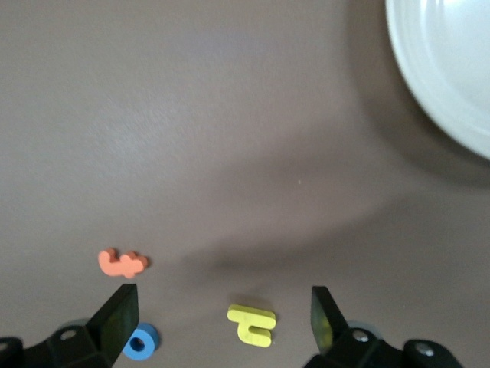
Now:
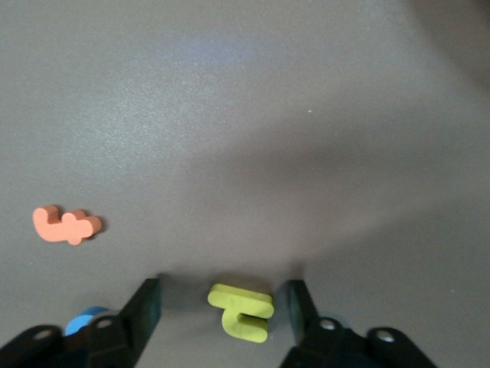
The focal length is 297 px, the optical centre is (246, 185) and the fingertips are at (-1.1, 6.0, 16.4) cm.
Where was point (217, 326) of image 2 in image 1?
[233, 335]
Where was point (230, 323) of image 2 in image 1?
[243, 333]
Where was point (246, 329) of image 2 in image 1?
[255, 337]
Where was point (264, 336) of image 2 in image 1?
[268, 342]
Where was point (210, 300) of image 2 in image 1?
[228, 316]
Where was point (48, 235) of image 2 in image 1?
[109, 271]
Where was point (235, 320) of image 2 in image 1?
[247, 331]
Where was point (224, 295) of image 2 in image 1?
[239, 312]
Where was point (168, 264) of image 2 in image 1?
[197, 288]
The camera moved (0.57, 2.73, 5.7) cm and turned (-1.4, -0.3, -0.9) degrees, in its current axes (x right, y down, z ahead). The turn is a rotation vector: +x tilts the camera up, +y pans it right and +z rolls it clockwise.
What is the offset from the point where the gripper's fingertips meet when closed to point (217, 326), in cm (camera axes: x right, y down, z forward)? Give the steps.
In image 1: (233, 335)
Lens distortion: small
Without the rotation = (233, 335) rotated by (1.4, 0.3, 0.9) degrees = (232, 326)
Disparity in x = 232 - 217 = 15 px
Pixels from centre = 232 - 246 = -14 px
Depth = (focal length · move right - pixels from centre · move ahead) / disparity = (297 · 0.57 - (-14) · 5.7) / 15 = (169.29 - (-79.8)) / 15 = 249.09 / 15 = 16.6 cm
Right of the camera = (x - centre x) · depth / focal length = (217 - 246) · 16.6 / 297 = -1.6 cm
Down from the camera = (y - centre y) · depth / focal length = (326 - 185) · 16.6 / 297 = 7.9 cm
From the fingertips = (right, down, depth) - fingertips = (-1.6, 7.9, 16.6) - (-1.1, 6.0, 16.4) = (-0.5, 1.9, 0.2) cm
Between the fingers? no
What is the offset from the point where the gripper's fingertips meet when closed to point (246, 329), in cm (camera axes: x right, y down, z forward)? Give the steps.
In image 1: (255, 337)
Lens distortion: small
Without the rotation = (255, 337) rotated by (1.4, 0.3, 0.9) degrees = (254, 328)
Disparity in x = 254 - 246 = 8 px, too small to triangulate
Depth ≈ 14.8 cm
Right of the camera = (x - centre x) · depth / focal length = (246 - 246) · 14.8 / 297 = 0.0 cm
Down from the camera = (y - centre y) · depth / focal length = (329 - 185) · 14.8 / 297 = 7.2 cm
From the fingertips = (right, down, depth) - fingertips = (0.0, 7.2, 14.8) - (-1.1, 6.0, 16.4) = (1.1, 1.2, -1.6) cm
Between the fingers? maybe
